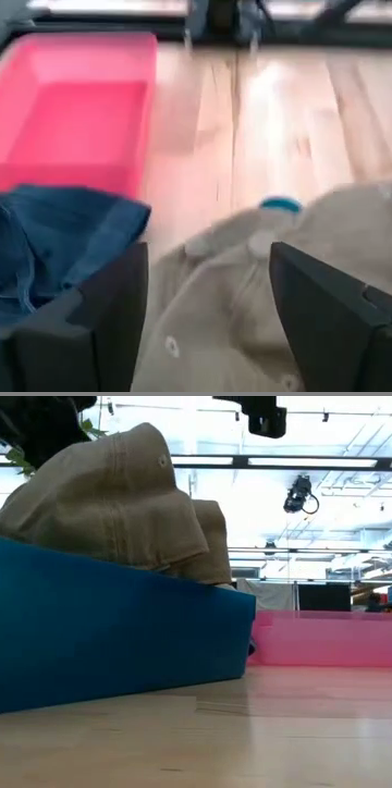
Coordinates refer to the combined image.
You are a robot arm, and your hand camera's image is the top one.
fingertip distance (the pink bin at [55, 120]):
41.7 cm.
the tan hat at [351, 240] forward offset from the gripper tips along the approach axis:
6.4 cm.
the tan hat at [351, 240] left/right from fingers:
Right 7.7 cm.
